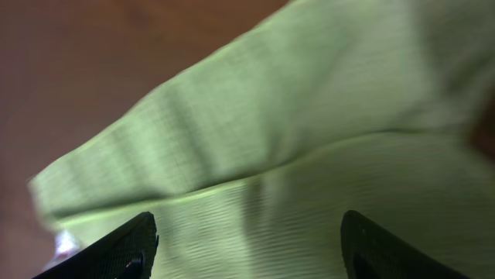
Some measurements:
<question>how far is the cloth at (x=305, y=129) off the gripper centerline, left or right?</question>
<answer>3.8 cm right</answer>
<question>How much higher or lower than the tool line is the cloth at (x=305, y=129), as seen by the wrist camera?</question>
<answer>1.0 cm up</answer>
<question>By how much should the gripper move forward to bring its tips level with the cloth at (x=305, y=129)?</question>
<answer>7.7 cm</answer>
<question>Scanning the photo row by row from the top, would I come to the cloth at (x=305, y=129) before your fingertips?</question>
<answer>yes</answer>
